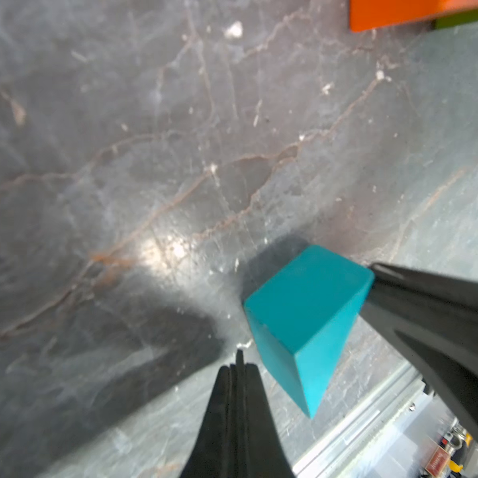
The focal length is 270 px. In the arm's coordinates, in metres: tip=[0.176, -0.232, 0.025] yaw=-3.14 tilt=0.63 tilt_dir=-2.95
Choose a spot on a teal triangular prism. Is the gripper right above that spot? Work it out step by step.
Teal triangular prism: pixel (299, 323)
Where the gripper would land: (216, 361)
Error right in the image: about 0.019 m
Error up in the image: about 0.022 m
Image right, in the arm's axes = (cos(yaw), sin(yaw)) = (cos(-3.14), sin(-3.14)) = (-1.000, -0.002)
Image up, in the arm's axes = (-sin(yaw), cos(yaw)) = (0.002, -1.000)
Move = error right * image right + error up * image up = 0.019 * (-1.000, -0.002) + 0.022 * (0.002, -1.000) = (-0.019, -0.022) m
Target = tip + move = (0.176, -0.232) + (-0.019, -0.022) = (0.157, -0.254) m
Distance to move = sqrt((-0.019)^2 + (-0.022)^2) = 0.029 m
Lined up (within 0.02 m)? 0.029 >= 0.02, so no
